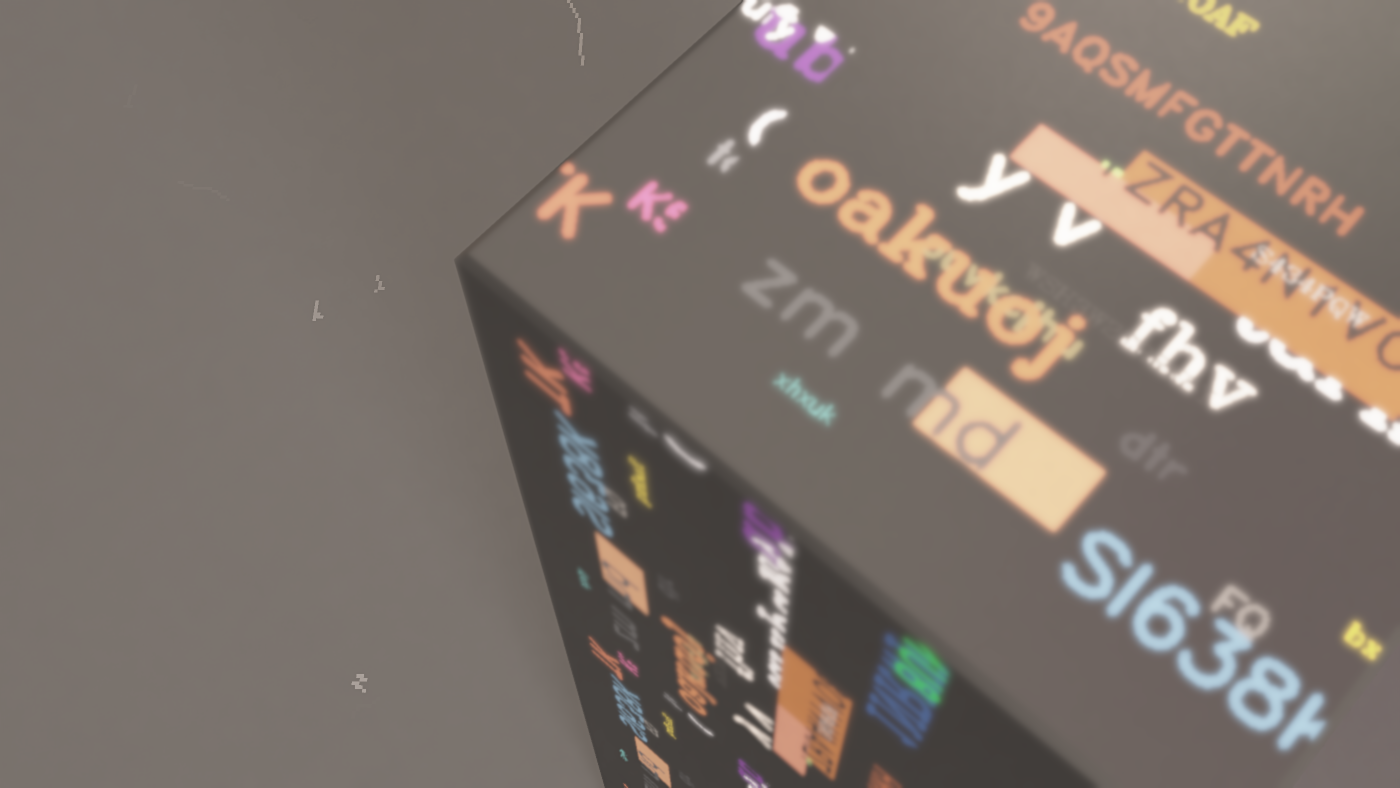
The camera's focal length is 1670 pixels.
1. So how far away from us is the spot at pixel 592,783 in this picture? No need to be exact.
approximately 31 cm
2. The spot at pixel 1163,477 vs the spot at pixel 290,185, which is nearer the lens?
the spot at pixel 1163,477
3. I need to know: is the spot at pixel 839,761 over 40 cm from the camera? Answer yes or no.
no
4. the spot at pixel 826,779 vs the spot at pixel 1314,206, which is further away
the spot at pixel 826,779
